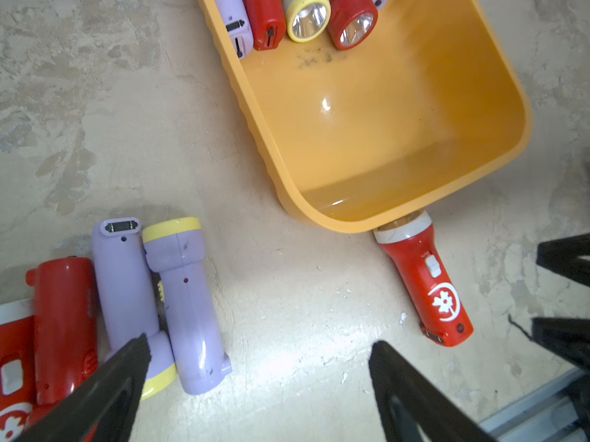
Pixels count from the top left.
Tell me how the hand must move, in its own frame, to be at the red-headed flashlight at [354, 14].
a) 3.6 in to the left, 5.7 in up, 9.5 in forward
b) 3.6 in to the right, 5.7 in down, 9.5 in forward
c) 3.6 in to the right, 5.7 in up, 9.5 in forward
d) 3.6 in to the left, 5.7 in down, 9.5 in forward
c
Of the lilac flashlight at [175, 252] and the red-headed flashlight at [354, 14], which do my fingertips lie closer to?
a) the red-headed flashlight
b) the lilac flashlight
b
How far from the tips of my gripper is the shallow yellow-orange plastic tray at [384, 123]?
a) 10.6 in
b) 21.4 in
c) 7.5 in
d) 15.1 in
a
